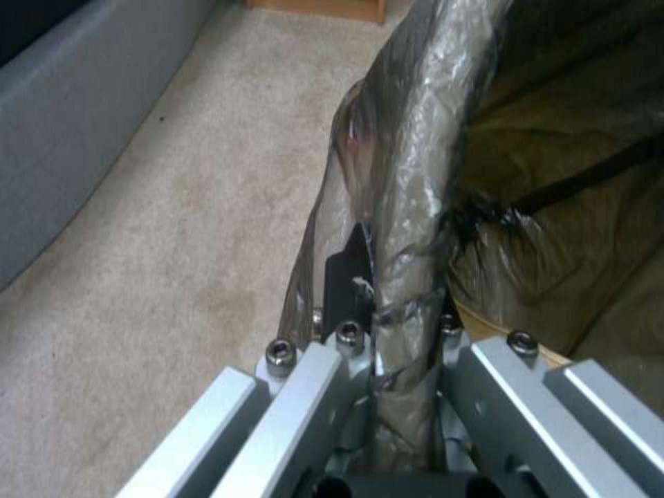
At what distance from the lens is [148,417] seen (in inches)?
16.38

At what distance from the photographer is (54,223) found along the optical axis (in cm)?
54.8

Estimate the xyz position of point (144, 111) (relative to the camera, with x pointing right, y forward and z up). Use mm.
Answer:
(-396, 710, 223)

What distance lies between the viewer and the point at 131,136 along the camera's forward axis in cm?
67.8

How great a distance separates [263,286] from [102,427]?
0.241m

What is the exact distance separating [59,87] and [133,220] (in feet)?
0.586

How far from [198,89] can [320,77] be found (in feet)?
0.941

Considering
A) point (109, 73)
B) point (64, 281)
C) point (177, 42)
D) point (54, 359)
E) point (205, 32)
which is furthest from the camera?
point (205, 32)

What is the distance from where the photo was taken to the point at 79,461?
0.389m

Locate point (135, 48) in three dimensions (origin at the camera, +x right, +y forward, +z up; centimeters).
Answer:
(-38.1, 64.9, 29.7)

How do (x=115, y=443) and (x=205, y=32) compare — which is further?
(x=205, y=32)

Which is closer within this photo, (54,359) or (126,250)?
(54,359)

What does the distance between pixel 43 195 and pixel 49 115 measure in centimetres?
9.3

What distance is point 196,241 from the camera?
21.93 inches

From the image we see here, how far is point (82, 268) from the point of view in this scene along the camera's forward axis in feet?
1.727

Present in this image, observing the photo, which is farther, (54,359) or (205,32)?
(205,32)

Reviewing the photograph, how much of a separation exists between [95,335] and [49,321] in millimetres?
77

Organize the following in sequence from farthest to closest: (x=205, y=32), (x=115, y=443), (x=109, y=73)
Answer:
(x=205, y=32), (x=109, y=73), (x=115, y=443)

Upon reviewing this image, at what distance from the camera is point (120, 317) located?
485mm

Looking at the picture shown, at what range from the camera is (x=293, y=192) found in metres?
0.613

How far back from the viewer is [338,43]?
2.920 ft

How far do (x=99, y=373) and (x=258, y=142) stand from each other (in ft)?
1.341

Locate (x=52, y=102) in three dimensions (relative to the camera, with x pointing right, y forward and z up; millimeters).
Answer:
(-420, 500, 168)
